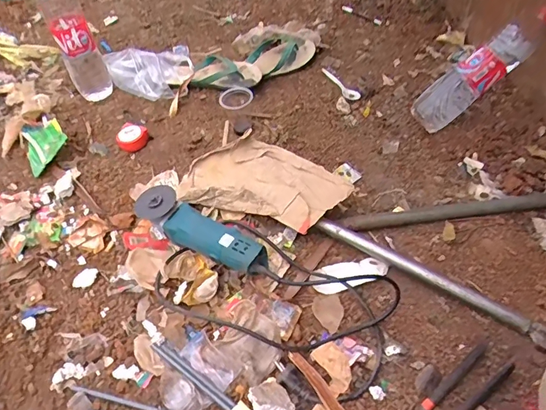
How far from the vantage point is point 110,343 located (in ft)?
2.175

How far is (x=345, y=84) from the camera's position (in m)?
1.077

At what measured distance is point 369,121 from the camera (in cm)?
100.4

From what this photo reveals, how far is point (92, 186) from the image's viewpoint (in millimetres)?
894

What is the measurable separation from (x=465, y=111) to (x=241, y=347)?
0.728m

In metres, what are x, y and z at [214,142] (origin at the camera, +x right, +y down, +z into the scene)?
(-0.131, -0.140, 0.964)

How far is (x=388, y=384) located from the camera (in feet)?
1.969

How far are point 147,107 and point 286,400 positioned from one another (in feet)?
2.481

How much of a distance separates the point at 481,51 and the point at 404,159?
0.825 feet

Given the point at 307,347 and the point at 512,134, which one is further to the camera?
the point at 512,134

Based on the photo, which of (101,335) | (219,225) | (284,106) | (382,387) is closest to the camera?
(382,387)

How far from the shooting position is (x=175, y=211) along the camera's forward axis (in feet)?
2.521

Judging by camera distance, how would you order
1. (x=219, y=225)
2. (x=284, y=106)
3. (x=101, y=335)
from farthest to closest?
(x=284, y=106)
(x=219, y=225)
(x=101, y=335)

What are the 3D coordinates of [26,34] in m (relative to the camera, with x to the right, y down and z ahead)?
(-0.762, -0.527, 1.337)

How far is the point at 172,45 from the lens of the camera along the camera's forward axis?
4.096 ft

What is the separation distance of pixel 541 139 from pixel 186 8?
43.08 inches

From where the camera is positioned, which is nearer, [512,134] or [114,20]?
[512,134]

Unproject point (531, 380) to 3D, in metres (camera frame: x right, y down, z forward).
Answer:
(0.364, 0.248, 0.610)

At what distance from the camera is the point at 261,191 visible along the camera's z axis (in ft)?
2.666

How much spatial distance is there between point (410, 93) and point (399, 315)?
588 mm

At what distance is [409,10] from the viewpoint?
1257 millimetres

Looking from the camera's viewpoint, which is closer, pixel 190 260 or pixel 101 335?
pixel 101 335

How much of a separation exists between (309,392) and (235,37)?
0.977 m
